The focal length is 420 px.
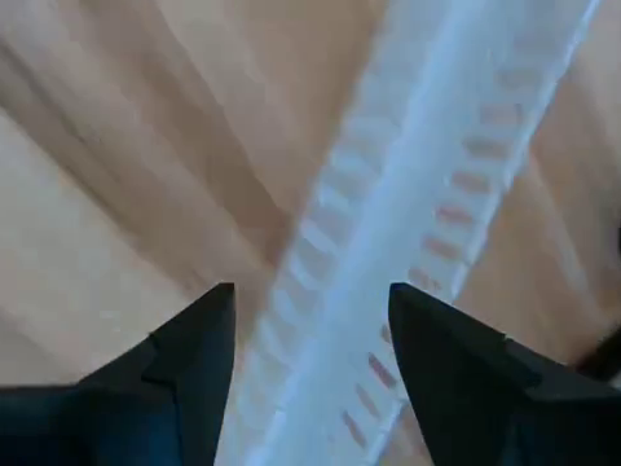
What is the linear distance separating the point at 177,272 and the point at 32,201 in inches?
2.20

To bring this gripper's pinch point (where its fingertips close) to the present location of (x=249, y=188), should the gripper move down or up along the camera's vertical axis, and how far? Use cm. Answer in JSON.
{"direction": "up", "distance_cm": 3.6}

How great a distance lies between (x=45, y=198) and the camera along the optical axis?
0.452 ft

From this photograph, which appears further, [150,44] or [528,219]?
[528,219]

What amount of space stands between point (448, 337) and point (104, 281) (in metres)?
0.125

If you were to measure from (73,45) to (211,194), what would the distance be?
0.066 meters

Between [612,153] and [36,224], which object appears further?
[612,153]

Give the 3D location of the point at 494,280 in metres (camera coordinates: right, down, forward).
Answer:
(0.093, 0.024, 0.218)

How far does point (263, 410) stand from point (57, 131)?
0.455ft

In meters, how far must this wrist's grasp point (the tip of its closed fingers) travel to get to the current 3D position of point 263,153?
0.074

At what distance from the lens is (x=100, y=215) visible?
0.145 metres

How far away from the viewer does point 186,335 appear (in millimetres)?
72

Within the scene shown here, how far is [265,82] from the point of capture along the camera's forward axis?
0.154 meters

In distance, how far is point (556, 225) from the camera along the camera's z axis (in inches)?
8.79

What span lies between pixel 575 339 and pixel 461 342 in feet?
0.723

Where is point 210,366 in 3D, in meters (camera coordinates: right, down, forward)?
(-0.018, 0.023, 0.072)

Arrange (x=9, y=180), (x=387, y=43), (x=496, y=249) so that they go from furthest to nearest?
(x=496, y=249), (x=387, y=43), (x=9, y=180)

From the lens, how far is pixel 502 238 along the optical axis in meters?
0.212

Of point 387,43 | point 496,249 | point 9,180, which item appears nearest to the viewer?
point 9,180

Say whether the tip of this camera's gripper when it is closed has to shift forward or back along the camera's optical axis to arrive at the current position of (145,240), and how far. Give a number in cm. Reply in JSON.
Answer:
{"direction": "forward", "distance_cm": 4.3}

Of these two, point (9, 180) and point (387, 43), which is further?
point (387, 43)

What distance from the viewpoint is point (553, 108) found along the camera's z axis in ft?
0.666

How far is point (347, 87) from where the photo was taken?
165 mm

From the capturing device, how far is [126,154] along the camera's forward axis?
0.143 metres

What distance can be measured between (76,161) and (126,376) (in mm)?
106

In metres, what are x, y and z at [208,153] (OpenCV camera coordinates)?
(-0.038, -0.029, 0.153)

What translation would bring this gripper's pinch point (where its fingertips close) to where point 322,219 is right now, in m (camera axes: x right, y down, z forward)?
(0.002, -0.024, 0.063)
